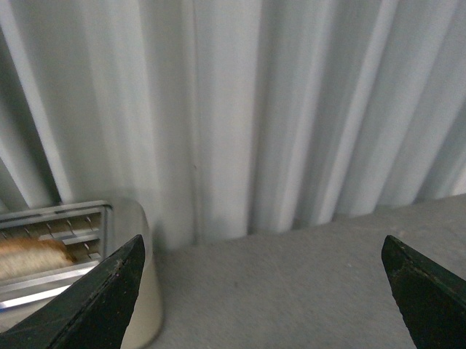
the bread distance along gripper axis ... 139 mm
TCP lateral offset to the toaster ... Left 194 mm
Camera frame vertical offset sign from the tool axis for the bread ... Down
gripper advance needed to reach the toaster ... 219 mm
